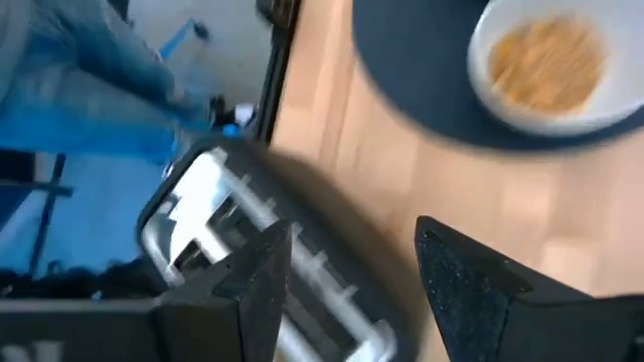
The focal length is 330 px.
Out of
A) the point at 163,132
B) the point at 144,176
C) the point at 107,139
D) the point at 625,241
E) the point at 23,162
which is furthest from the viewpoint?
the point at 23,162

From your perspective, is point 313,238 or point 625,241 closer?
point 313,238

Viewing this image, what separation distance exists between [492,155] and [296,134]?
0.781 ft

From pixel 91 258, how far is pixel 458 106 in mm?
1920

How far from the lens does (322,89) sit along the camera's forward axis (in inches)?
17.11

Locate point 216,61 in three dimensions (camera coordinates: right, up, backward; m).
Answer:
(-0.475, 0.541, -1.490)

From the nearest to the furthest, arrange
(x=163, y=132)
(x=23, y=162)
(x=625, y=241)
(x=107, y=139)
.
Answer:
(x=625, y=241), (x=107, y=139), (x=163, y=132), (x=23, y=162)

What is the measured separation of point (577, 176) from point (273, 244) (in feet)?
1.214

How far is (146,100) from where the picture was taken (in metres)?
1.035

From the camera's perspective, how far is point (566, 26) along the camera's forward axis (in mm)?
328

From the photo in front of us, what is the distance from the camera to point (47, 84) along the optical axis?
720mm

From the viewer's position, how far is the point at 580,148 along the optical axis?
13.05 inches

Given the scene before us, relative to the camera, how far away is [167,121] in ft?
3.472

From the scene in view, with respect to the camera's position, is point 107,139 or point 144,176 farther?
point 144,176

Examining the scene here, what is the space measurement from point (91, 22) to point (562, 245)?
989 mm

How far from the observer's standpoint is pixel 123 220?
63.89 inches

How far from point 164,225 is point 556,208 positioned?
1.233 feet

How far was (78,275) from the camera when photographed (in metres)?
0.491

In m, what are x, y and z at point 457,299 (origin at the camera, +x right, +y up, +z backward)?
(0.034, -0.029, -0.080)

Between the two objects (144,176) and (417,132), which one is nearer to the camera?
(417,132)

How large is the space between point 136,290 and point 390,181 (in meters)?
0.399

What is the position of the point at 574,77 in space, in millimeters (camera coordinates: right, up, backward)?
(251, 102, -321)

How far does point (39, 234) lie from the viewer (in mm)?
1800
